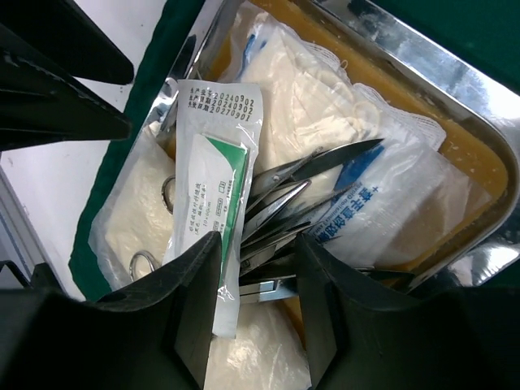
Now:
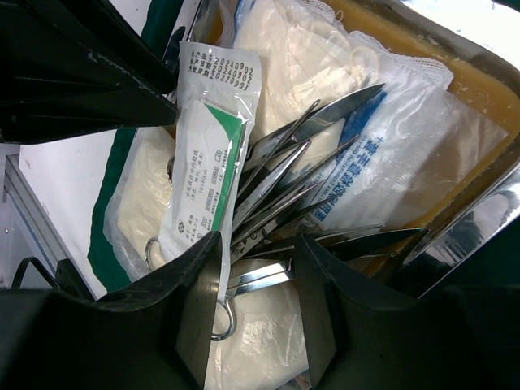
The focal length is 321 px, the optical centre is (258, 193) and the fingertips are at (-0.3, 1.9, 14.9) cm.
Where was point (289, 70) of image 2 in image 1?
[294, 113]
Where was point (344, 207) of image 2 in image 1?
[335, 245]
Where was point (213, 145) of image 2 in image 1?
[216, 177]
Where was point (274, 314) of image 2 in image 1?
[259, 341]
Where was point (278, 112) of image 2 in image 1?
[279, 150]
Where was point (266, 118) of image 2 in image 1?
[267, 153]
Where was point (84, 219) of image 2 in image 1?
[68, 226]
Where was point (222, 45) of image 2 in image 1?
[225, 80]
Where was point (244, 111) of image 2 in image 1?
[247, 141]
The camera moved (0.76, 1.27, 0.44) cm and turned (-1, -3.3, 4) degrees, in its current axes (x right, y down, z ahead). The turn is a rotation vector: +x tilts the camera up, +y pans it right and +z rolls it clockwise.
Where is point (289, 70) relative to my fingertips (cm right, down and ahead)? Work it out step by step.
Match in image 1: (294, 113)
Lens distortion: small
With the camera's turn undone = (294, 113) rotated by (1, 3.3, -4) degrees = (307, 103)
Shift in y = 103 - 70 = 33 px
Pixels from centre = 103 - 193 = -90 px
Depth = (focal length · move down - pixels from centre · move ahead) / shift = (321 · 1.27 - (-90) · 0.44) / 33 = (407.67 - (-39.6)) / 33 = 447.27 / 33 = 13.6 cm
Right of the camera = (x - centre x) · depth / focal length = (289 - 258) · 13.6 / 321 = 1.3 cm
Down from the camera = (y - centre y) · depth / focal length = (70 - 193) · 13.6 / 321 = -5.2 cm
Offset = (right, down, depth) - fingertips = (1.3, -5.2, 13.6) - (-0.3, 1.9, 14.9) = (1.6, -7.1, -1.3) cm
Would closing now pinch that exact spot? no
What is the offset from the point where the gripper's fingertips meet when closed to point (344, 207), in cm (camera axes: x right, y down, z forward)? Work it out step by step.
Match in image 1: (335, 245)
Lens distortion: small
With the camera's turn undone = (335, 245) rotated by (1, 3.3, -4) degrees = (358, 234)
Shift in y = 234 - 207 = 27 px
Pixels from centre = 234 - 193 = 41 px
Depth = (focal length · move down - pixels from centre · move ahead) / shift = (321 · 1.27 - 41 · 0.44) / 27 = (407.67 - 18.04) / 27 = 389.63 / 27 = 14.4 cm
Right of the camera = (x - centre x) · depth / focal length = (344 - 258) · 14.4 / 321 = 3.9 cm
Down from the camera = (y - centre y) · depth / focal length = (207 - 193) · 14.4 / 321 = 0.6 cm
Offset = (right, down, depth) - fingertips = (3.9, 0.6, 14.4) - (-0.3, 1.9, 14.9) = (4.2, -1.3, -0.5) cm
Would closing now pinch that exact spot? maybe
